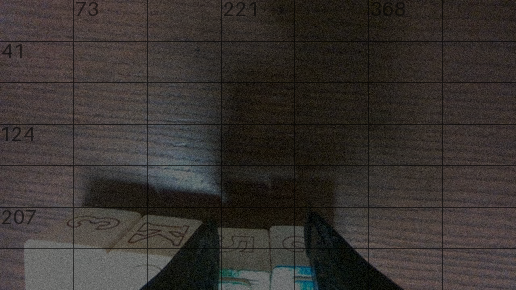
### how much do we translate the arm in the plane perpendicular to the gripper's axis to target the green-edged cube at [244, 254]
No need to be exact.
left by 4 millimeters, down by 11 millimeters

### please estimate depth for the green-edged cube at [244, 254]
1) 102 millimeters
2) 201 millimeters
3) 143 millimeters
1)

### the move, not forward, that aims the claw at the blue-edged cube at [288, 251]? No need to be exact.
right by 13 millimeters, down by 10 millimeters

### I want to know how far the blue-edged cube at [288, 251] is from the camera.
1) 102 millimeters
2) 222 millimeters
1)

